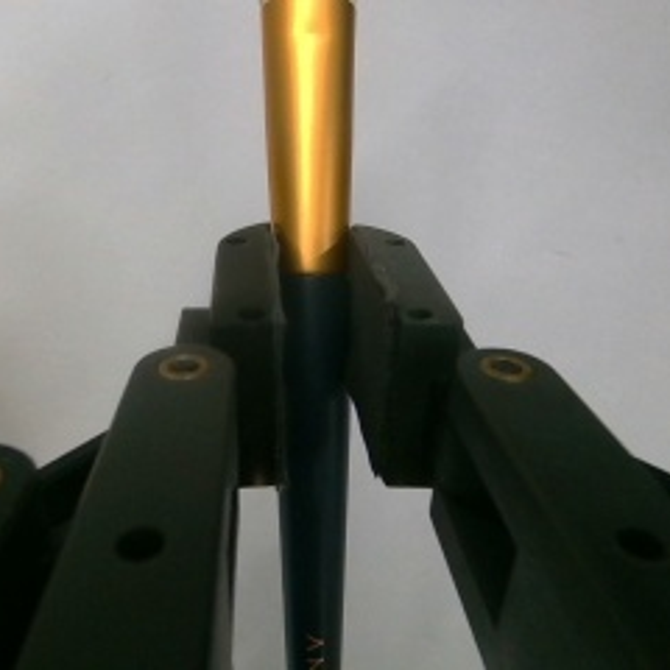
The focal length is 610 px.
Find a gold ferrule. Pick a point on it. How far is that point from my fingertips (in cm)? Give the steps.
Where the fingertips would meet: at (303, 308), depth ~ 10.8 cm
Gold ferrule: at (291, 99), depth ~ 9.6 cm
Ahead = object depth - fingertip depth = 9.6 - 10.8 = -1.2 cm
Right of the fingertips ~ -0.2 cm
Down from the fingertips ~ -3.3 cm
Total distance = sqrt(ahead**2 + right**2 + down**2) = sqrt((-1.2)**2 + (-0.2)**2 + (-3.3)**2) = 3.5 cm
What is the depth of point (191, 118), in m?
0.220
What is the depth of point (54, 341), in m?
0.196
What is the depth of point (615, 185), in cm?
22.2
